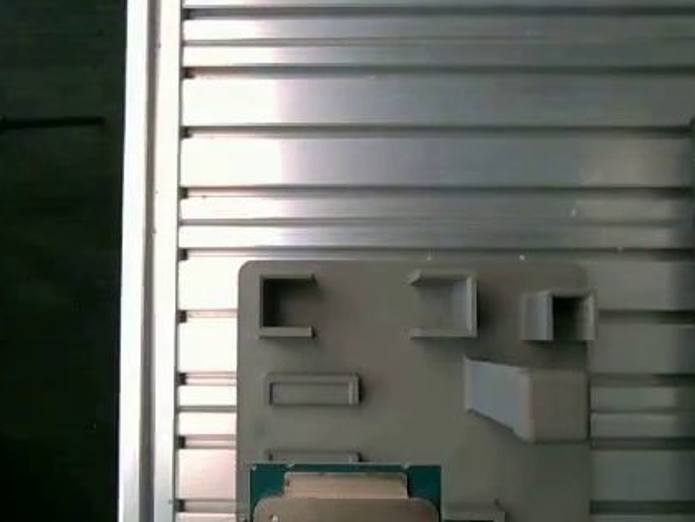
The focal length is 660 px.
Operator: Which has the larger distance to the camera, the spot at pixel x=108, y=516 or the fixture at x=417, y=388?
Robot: the spot at pixel x=108, y=516
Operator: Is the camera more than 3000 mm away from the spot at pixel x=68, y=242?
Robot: no
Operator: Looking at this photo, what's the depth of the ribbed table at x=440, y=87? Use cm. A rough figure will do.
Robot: roughly 44 cm
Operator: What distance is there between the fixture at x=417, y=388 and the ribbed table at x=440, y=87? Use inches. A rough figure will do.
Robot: roughly 8 in
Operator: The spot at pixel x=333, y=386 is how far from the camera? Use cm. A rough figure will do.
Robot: roughly 40 cm
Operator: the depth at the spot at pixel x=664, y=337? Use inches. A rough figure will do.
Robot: roughly 17 in
